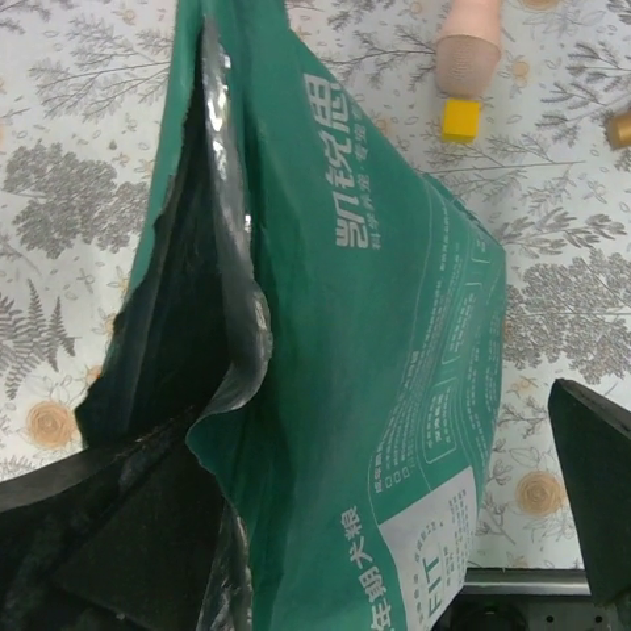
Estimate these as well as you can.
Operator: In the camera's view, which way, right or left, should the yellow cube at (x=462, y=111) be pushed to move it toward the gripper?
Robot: Left
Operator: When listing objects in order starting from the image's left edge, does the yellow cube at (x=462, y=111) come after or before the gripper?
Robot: After
